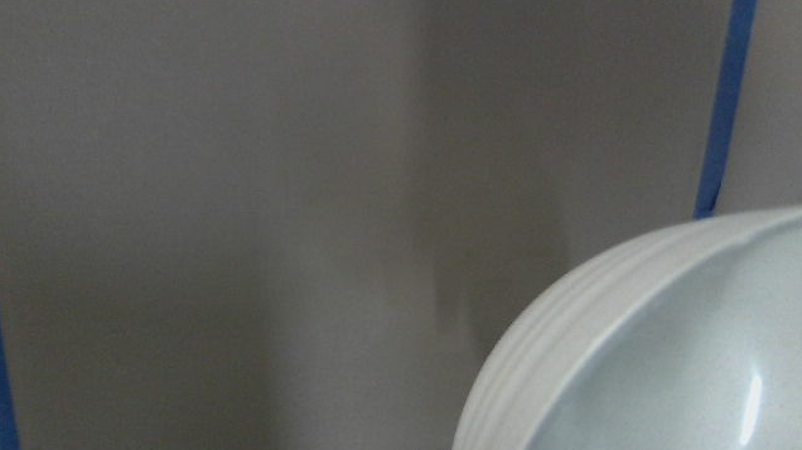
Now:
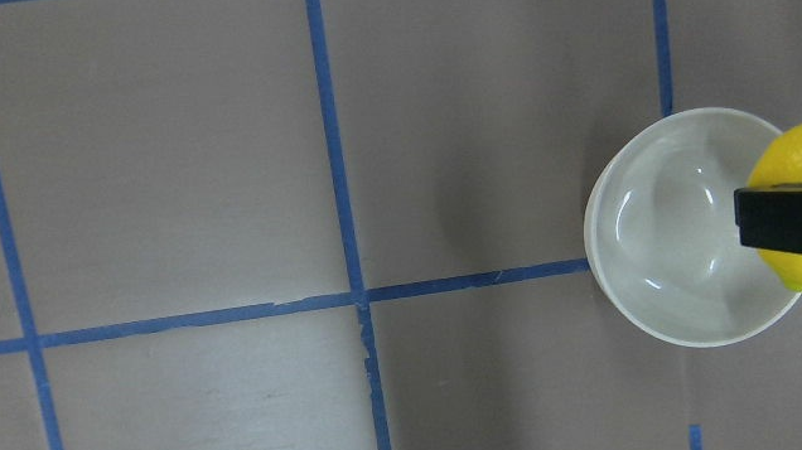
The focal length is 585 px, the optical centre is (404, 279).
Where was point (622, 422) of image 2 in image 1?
out of view
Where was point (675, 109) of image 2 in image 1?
[712, 205]
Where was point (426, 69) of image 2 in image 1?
[215, 40]
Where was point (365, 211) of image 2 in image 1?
[40, 350]
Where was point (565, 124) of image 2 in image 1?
[511, 209]
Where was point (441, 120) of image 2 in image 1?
[243, 167]
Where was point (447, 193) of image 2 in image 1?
[242, 326]
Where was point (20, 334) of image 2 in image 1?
out of view
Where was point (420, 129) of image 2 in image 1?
[189, 180]
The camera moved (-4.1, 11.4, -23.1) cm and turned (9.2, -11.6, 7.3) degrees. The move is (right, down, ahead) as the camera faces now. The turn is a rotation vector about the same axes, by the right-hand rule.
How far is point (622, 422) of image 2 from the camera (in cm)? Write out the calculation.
Match in image 1: out of view, so can't triangulate
Estimated depth ≈ 45.2 cm
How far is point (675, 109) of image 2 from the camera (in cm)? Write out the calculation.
Match in image 1: (712, 205)
Lens distortion: small
With the camera's turn undone = (712, 205) rotated by (-9.2, 11.6, -7.3) degrees = (870, 244)
Shift in x = 870 − 675 = 195 px
Pixels from centre = 870 − 404 = 466 px
Depth = (focal length × move right − pixels from centre × move ahead) / shift = (585 × (-4.1) − 466 × (-23.1)) / 195 = (-2398.5 − (-10764.6)) / 195 = 8366.1 / 195 = 42.9 cm
